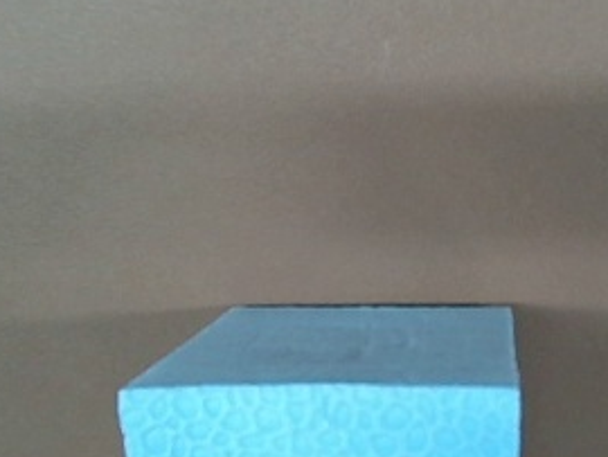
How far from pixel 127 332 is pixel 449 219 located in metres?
0.075

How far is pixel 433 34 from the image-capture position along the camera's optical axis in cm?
17.1

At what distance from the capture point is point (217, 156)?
0.184 metres

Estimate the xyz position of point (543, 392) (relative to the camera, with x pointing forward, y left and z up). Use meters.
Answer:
(0.186, -0.053, -0.036)

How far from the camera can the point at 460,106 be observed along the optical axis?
0.174 m

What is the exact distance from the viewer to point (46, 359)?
202 millimetres

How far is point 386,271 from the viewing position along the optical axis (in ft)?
0.606

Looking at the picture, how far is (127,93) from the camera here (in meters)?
0.184

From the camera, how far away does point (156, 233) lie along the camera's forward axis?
0.626 feet

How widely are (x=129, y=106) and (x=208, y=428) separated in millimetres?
79

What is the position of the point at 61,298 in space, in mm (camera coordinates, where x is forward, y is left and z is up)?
(198, 52, -16)

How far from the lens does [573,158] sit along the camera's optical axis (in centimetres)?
17.3

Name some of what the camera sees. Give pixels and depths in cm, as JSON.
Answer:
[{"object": "blue block", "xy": [323, 446], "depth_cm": 12.9}]

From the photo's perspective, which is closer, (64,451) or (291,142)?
(291,142)

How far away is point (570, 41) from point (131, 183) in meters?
0.094

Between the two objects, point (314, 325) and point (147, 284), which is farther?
point (147, 284)
